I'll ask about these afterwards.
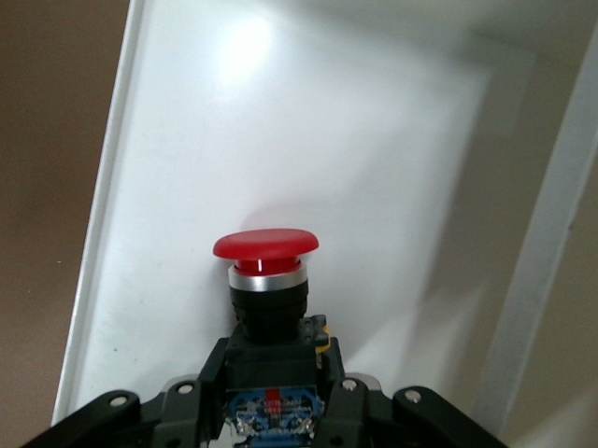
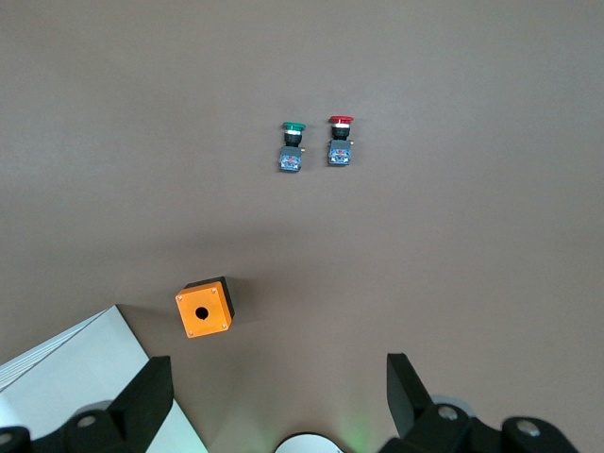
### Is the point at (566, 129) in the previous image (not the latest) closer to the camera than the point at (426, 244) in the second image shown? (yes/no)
Yes.

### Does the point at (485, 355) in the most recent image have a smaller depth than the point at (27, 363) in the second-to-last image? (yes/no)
No.

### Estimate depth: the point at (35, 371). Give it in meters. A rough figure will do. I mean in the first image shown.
Approx. 0.30 m.

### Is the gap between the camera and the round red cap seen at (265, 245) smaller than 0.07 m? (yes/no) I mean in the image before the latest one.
No.

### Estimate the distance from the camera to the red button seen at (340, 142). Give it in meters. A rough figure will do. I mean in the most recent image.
Approx. 0.60 m.

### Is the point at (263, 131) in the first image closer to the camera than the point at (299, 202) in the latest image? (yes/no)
Yes.

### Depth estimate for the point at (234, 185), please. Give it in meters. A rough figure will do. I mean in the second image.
Approx. 0.64 m.

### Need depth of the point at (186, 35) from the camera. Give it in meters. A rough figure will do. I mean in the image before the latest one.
Approx. 0.14 m.

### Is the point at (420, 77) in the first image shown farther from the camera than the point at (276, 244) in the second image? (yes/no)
No.

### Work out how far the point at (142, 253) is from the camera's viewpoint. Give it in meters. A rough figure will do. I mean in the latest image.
Approx. 0.66 m.

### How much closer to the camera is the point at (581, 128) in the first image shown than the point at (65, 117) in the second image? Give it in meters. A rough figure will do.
0.51 m.

